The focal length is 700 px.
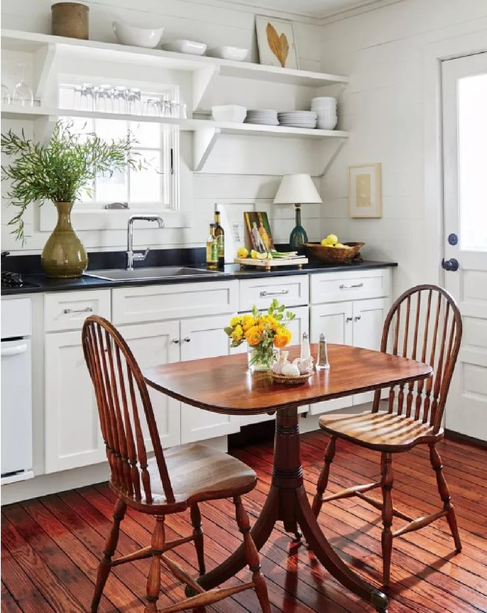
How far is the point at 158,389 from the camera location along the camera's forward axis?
7.13 ft

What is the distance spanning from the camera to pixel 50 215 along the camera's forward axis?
3654 millimetres

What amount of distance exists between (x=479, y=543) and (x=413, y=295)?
5.82 ft

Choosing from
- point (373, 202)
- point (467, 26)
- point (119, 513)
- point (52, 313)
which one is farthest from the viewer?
point (373, 202)

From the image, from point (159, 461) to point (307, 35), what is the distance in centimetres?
364

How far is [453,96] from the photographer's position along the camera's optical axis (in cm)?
391

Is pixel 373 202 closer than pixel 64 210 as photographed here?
No

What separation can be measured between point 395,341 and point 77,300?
141 cm

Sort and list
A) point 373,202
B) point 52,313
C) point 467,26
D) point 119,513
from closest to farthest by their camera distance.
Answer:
point 119,513 → point 52,313 → point 467,26 → point 373,202

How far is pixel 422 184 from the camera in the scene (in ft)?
13.6

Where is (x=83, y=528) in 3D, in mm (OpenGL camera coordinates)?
(-654, -905, -2848)

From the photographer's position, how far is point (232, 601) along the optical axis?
230cm

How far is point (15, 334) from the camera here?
295 cm

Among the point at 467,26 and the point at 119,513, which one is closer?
the point at 119,513

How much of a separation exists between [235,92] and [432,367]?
2554 millimetres

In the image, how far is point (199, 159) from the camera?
4.09 meters

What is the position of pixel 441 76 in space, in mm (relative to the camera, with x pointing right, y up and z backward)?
(1127, 1306, -3969)

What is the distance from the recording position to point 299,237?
14.8 feet

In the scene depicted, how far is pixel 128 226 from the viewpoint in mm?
3838

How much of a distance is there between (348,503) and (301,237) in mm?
1935

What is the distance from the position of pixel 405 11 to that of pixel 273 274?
182cm

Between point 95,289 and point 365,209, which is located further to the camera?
point 365,209

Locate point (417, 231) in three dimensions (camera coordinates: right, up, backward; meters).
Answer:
(1.05, 0.45, -4.20)
